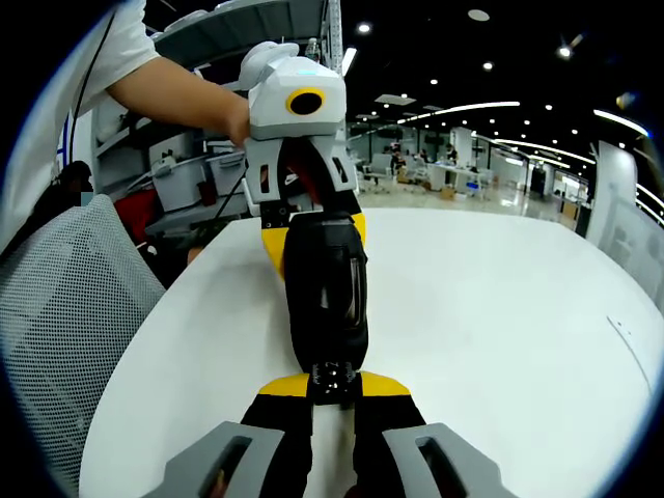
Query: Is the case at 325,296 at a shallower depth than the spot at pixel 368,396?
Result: nope
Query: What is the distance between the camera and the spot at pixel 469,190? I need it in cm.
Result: approximately 384.5 centimetres
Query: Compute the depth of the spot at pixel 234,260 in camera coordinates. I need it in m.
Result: approximately 0.290 metres
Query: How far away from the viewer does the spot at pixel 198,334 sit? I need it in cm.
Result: approximately 16.3 centimetres
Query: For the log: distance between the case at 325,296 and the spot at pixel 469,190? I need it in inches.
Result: approximately 195.0 inches
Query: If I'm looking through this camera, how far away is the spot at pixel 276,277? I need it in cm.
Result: approximately 25.1 centimetres
